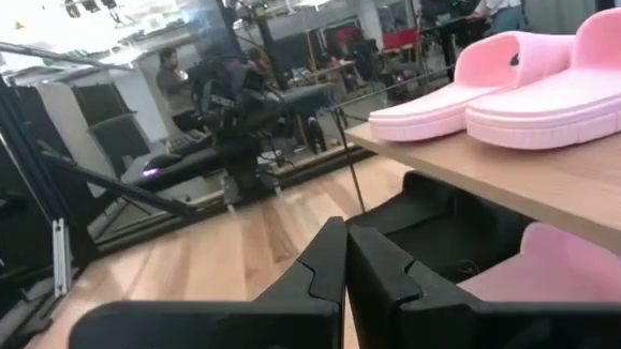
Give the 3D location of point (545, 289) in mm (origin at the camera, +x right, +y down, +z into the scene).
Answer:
(187, 92, 275)

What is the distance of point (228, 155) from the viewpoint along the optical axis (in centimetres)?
72.6

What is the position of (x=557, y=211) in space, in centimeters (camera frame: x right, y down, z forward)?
(12.6, 1.9, 17.6)

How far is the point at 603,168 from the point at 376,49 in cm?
492.5

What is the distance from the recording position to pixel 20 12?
361.6 centimetres

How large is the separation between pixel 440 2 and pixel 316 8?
1744 mm

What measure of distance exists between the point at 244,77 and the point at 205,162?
558 mm

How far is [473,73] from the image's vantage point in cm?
36.3

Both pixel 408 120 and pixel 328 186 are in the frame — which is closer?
pixel 408 120

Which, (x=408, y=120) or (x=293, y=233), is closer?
(x=408, y=120)

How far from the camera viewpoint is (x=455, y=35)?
4.84m

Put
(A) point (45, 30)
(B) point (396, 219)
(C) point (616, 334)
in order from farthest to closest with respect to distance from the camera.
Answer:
(A) point (45, 30), (B) point (396, 219), (C) point (616, 334)

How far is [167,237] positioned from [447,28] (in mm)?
5152

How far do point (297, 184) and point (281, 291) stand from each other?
718mm

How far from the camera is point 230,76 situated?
61.8 centimetres

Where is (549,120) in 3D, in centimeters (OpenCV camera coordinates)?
(14.5, -3.3, 20.8)

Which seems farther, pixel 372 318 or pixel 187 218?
pixel 187 218

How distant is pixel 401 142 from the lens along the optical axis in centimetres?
34.0

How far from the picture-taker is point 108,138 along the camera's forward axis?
3.34m

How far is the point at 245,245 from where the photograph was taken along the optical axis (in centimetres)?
56.9

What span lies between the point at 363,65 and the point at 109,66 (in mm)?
3124

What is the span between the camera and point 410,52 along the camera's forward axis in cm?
487.3

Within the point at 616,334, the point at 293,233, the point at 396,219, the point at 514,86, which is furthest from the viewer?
the point at 293,233
